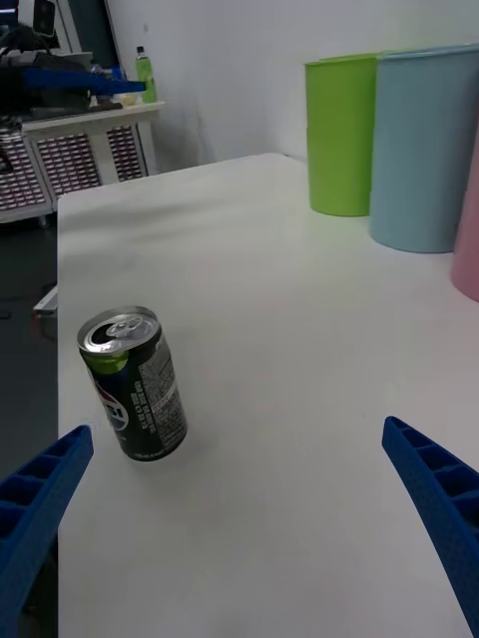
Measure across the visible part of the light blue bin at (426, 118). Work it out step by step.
Physical size ≈ 22.2 cm
Edge pixels: (420, 252), (430, 48)
Size in the image = sqrt((430 - 420)^2 + (252 - 48)^2) = 204 px
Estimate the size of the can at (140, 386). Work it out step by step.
Physical size ≈ 11.2 cm
Edge pixels: (108, 310), (169, 453)
Size in the image = sqrt((169 - 108)^2 + (453 - 310)^2) = 155 px
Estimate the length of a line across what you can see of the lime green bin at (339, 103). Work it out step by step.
Physical size ≈ 22.2 cm
Edge pixels: (341, 57), (341, 215)
Size in the image = 215 - 57 = 158 px
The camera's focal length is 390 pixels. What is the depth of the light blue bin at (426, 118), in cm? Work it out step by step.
Distance from the camera = focal length * physical size / size in the image = 390 * 22.2 / 204 = 42.4 cm
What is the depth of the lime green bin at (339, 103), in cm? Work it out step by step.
Distance from the camera = focal length * physical size / size in the image = 390 * 22.2 / 158 = 54.8 cm
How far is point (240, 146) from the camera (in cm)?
137.3
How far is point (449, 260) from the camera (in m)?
0.488
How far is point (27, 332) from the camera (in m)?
2.032
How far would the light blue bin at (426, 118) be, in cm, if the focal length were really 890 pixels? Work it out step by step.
Distance from the camera = focal length * physical size / size in the image = 890 * 22.2 / 204 = 96.9 cm
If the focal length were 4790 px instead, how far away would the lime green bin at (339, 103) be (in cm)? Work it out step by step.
Distance from the camera = focal length * physical size / size in the image = 4790 * 22.2 / 158 = 673.0 cm
